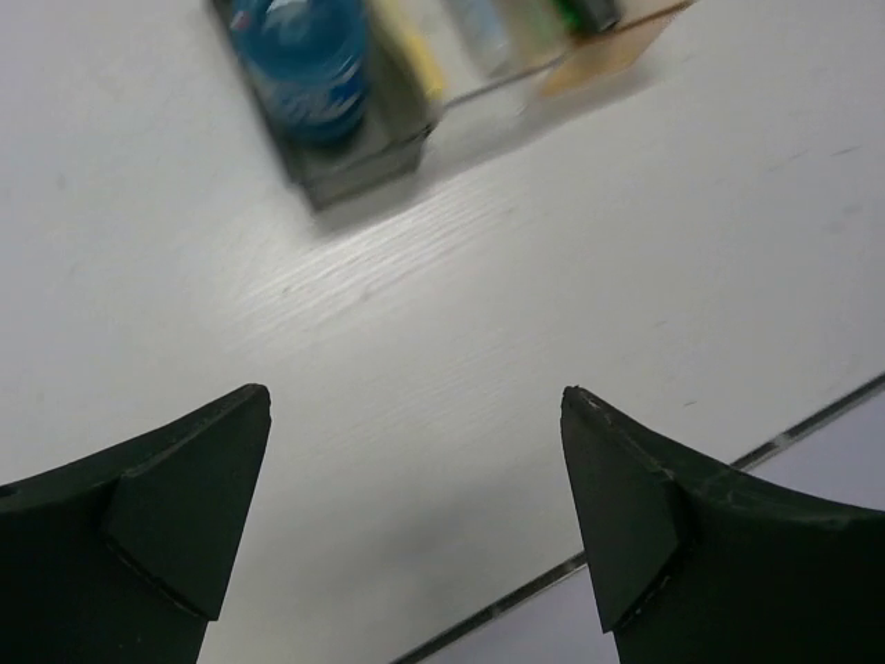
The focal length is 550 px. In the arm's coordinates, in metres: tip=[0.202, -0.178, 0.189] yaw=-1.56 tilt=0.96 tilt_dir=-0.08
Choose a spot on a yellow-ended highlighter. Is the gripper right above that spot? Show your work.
Yellow-ended highlighter: pixel (394, 26)
Going straight down, the gripper lands at: (389, 387)
Error right in the image ≈ 0.001 m
Error up in the image ≈ 0.213 m
Image right, in the arm's axes = (cos(yaw), sin(yaw)) = (cos(-1.56), sin(-1.56)) = (0.011, -1.000)
Image up, in the arm's axes = (-sin(yaw), cos(yaw)) = (1.000, 0.011)
Move = error right · image right + error up · image up = 0.001 · (0.011, -1.000) + 0.213 · (1.000, 0.011) = (0.213, 0.001) m
New position = tip + move = (0.202, -0.178) + (0.213, 0.001) = (0.415, -0.177) m
Length of the move = √(0.213² + 0.001²) = 0.213 m
Lined up (within 0.02 m)? 0.213 ≥ 0.02, so no
